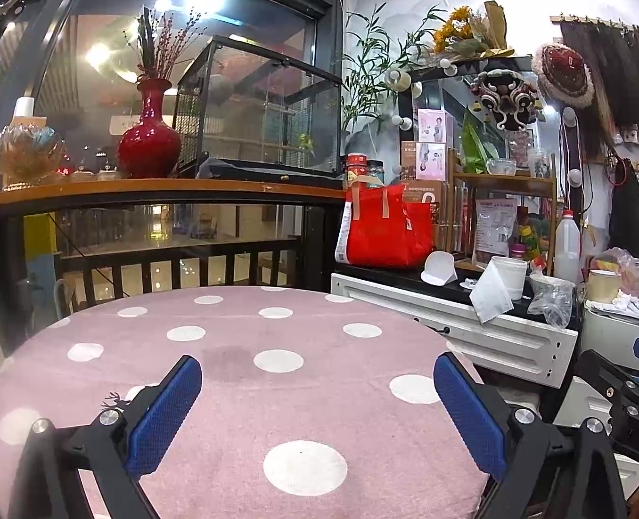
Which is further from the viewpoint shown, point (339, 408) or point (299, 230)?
point (299, 230)

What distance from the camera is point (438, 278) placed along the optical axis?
2.486ft

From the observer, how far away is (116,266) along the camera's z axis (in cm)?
100.4

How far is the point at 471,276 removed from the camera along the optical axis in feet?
2.542

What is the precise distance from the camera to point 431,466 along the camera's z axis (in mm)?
193

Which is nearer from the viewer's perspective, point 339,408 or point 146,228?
point 339,408

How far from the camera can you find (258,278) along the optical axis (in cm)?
152.5

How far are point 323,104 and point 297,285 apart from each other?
3.203ft

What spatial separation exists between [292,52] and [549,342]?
2045 mm

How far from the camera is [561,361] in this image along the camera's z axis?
1.510ft

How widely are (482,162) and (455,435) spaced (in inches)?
31.88

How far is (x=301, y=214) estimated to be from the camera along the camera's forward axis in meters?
1.614

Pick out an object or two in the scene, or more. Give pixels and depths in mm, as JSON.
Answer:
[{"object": "red vase", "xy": [150, 140], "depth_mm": 756}]

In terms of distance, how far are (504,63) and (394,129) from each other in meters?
0.632

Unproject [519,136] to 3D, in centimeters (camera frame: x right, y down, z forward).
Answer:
(70.1, -44.4, 77.5)

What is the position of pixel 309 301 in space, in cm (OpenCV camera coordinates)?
(-2.4, 9.8, 68.2)

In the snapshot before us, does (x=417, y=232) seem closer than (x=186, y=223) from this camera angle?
Yes

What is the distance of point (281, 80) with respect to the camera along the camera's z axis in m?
0.955
